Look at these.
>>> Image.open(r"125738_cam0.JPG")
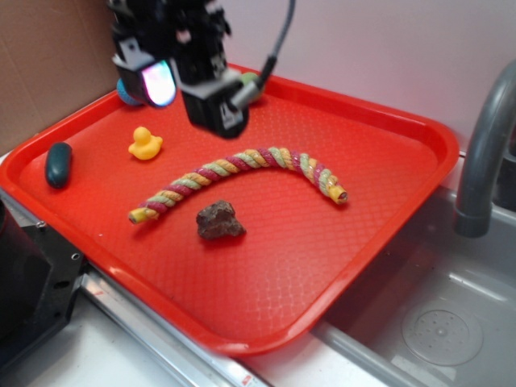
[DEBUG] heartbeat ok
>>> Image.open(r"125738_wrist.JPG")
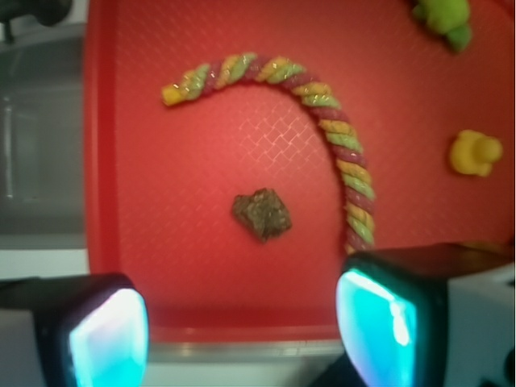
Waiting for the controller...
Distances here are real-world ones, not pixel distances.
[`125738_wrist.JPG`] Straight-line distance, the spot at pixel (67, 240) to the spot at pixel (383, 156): 23 centimeters.
